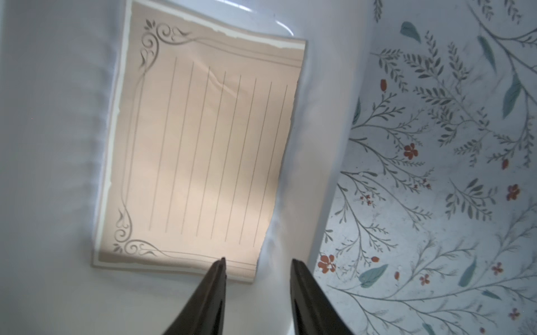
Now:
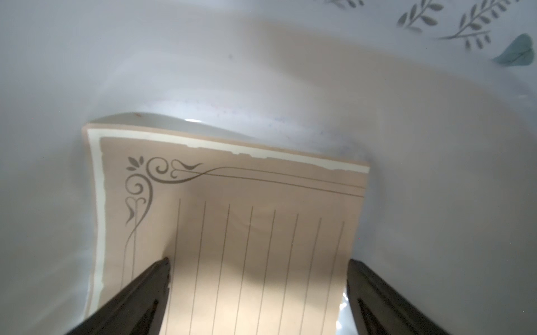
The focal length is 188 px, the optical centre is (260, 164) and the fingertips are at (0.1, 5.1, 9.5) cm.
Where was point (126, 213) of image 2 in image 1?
[140, 60]
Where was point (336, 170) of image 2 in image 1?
[284, 48]
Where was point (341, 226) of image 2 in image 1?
[285, 88]
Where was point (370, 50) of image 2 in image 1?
out of view
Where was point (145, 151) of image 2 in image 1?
[156, 17]
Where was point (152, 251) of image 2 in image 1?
[154, 93]
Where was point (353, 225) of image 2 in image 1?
[293, 88]
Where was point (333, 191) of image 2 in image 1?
[280, 61]
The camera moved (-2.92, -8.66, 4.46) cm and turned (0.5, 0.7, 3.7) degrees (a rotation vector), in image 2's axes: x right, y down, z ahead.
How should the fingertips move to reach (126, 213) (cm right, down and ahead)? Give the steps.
Match in image 1: (140, 60)
Lens distortion: small, but non-square pixels can throw off triangulation
Depth ~ 9.3 cm
Right of the camera = (x - centre x) * depth / focal length = (126 - 260) * 9.3 / 188 = -6.6 cm
Down from the camera = (y - centre y) * depth / focal length = (213 - 164) * 9.3 / 188 = 2.4 cm
From the fingertips = (right, down, depth) - fingertips = (-6.6, 2.4, 9.3) - (0.1, 5.1, 9.5) = (-6.7, -2.7, -0.2) cm
Is that point where the fingertips would close? no
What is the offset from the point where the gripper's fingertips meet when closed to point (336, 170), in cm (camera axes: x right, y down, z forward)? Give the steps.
Match in image 1: (284, 48)
Lens distortion: small, but non-square pixels can throw off triangulation
Depth ~ 10.4 cm
Right of the camera = (x - centre x) * depth / focal length = (336 - 260) * 10.4 / 188 = 4.2 cm
Down from the camera = (y - centre y) * depth / focal length = (170 - 164) * 10.4 / 188 = 0.3 cm
From the fingertips = (right, down, depth) - fingertips = (4.2, 0.3, 10.4) - (0.1, 5.1, 9.5) = (4.1, -4.8, 0.9) cm
Is that point where the fingertips would close? no
